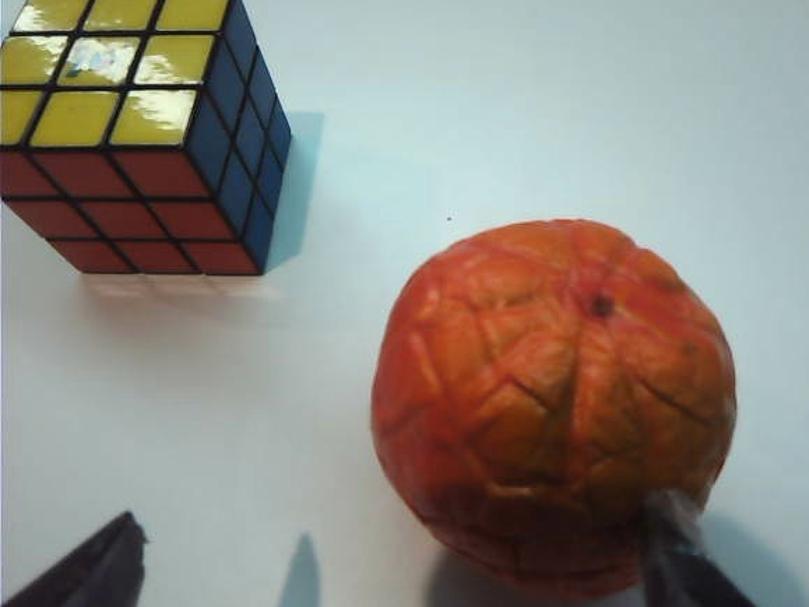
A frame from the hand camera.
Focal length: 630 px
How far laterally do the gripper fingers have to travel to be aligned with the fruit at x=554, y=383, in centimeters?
Best guess: 2.3 cm right.
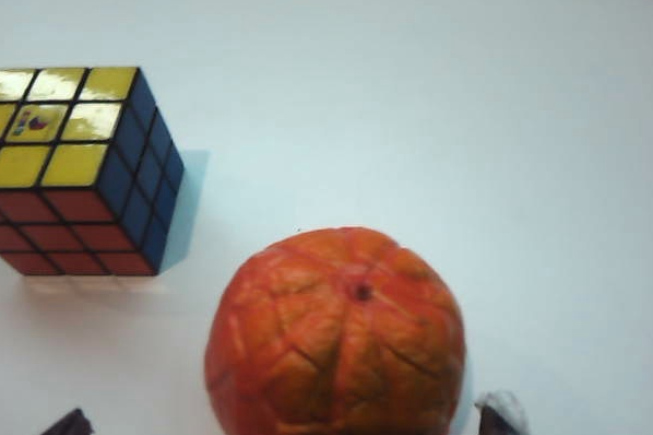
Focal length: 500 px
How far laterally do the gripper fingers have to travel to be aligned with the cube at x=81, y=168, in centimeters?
Best guess: 7.3 cm left.
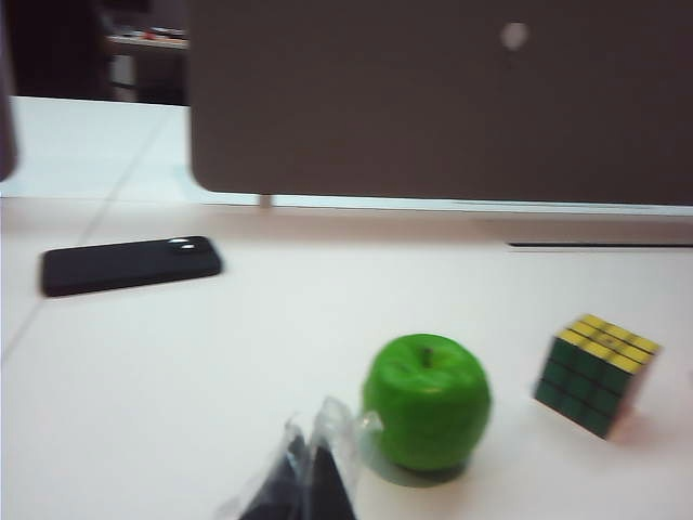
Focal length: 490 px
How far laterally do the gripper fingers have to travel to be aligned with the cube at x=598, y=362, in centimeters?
Best guess: 17.2 cm right.
